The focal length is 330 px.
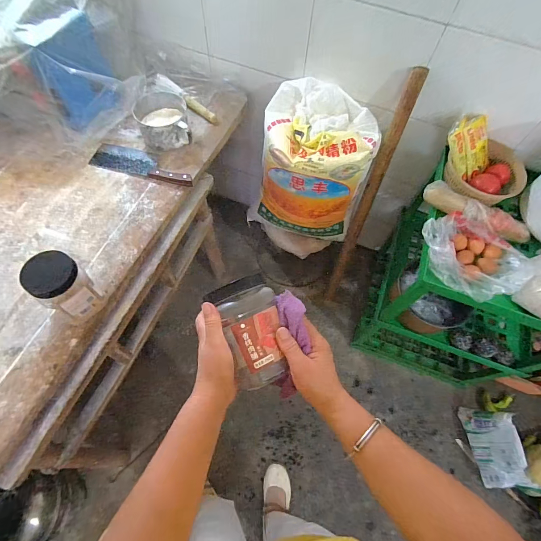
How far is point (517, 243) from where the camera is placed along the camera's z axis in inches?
33.89

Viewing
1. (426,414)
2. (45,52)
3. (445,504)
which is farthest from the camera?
(426,414)

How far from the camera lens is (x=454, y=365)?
4.392 ft

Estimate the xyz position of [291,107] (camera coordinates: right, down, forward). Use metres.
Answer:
(0.065, -0.514, 1.026)

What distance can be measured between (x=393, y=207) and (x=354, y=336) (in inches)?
23.22

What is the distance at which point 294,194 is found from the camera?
1.08 m

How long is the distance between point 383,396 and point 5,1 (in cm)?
172.2

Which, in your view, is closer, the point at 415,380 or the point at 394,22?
the point at 394,22

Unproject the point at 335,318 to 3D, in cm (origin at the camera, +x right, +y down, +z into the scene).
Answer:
(30.0, 22.5, 151.4)

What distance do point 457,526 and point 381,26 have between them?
40.91 inches

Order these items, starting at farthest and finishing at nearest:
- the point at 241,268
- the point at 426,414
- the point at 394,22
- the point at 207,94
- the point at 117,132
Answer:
the point at 241,268, the point at 426,414, the point at 207,94, the point at 117,132, the point at 394,22

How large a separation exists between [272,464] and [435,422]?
2.186 ft

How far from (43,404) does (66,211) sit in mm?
466

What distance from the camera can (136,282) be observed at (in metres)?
0.82

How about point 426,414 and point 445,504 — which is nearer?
point 445,504

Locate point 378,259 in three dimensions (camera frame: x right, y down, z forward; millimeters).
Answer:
(473, -48, 1429)

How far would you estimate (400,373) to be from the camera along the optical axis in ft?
4.51

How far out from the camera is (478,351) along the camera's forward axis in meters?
1.04

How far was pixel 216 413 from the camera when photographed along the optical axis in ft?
1.21

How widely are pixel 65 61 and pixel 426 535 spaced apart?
1.12 m

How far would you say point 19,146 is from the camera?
936 millimetres

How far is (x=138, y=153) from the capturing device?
0.94 meters
